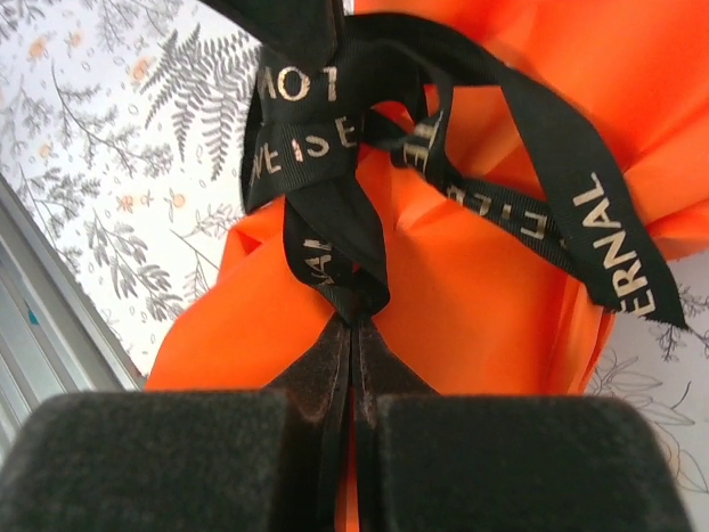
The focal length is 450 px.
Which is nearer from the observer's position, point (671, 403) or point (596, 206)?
point (596, 206)

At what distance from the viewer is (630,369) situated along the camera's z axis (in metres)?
0.183

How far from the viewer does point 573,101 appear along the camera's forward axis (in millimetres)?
149

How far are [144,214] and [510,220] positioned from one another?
9.21 inches

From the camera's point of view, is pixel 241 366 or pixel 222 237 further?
pixel 222 237

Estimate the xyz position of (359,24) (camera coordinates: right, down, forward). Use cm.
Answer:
(0.2, -8.3, 15.2)

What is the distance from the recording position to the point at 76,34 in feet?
1.116

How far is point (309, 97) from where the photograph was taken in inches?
5.58

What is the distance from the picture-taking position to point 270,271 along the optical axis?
15.2cm

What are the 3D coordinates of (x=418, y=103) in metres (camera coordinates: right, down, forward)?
(0.023, -0.059, 0.161)

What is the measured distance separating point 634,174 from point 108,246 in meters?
0.292

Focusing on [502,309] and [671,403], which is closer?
[502,309]

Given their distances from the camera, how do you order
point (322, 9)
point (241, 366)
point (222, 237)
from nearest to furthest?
point (322, 9) < point (241, 366) < point (222, 237)

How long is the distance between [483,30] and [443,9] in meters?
0.017

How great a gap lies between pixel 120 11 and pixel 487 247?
0.334m

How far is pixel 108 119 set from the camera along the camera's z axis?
0.312 m

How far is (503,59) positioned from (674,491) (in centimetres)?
16.9

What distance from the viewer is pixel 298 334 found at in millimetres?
144

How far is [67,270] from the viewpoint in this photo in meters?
0.301

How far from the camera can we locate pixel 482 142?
0.511 feet

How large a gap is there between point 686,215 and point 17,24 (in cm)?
48.2

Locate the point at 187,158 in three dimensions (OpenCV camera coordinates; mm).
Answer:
(-105, -67, 282)

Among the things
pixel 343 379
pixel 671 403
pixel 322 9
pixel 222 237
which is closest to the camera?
pixel 343 379
